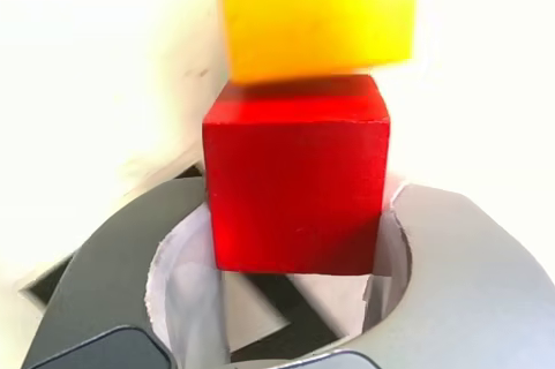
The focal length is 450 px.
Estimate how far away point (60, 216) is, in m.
0.180
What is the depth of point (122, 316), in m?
0.076
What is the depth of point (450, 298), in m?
0.070
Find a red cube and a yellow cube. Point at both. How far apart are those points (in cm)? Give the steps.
Red cube: at (295, 185), depth ≈ 9.5 cm
Yellow cube: at (313, 12), depth ≈ 9.2 cm
Difference across the image ≈ 3.5 cm
Depth difference = 9.5 - 9.2 = 0.3 cm
Straight-line distance = √(difference across the image² + depth difference²) = √(3.5² + 0.3²) = 3.5 cm
